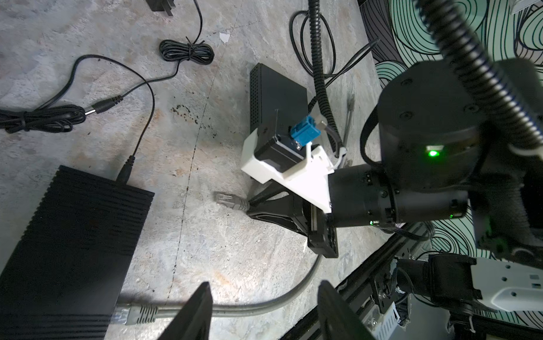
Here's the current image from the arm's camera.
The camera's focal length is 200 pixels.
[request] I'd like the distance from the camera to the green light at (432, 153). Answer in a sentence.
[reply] In this image, the depth of the green light at (432, 153) is roughly 11.6 cm.
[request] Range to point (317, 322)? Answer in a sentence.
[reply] Seen from the camera, point (317, 322) lies at a depth of 29.3 cm.
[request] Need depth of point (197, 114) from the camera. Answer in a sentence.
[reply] Point (197, 114) is at a depth of 24.3 cm.
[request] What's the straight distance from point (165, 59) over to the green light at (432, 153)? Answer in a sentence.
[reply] From point (165, 59) to the green light at (432, 153) it is 26.1 cm.
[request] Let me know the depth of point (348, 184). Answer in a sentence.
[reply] The distance from the camera to point (348, 184) is 18.7 cm.
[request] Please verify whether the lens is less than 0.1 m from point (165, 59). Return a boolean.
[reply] false
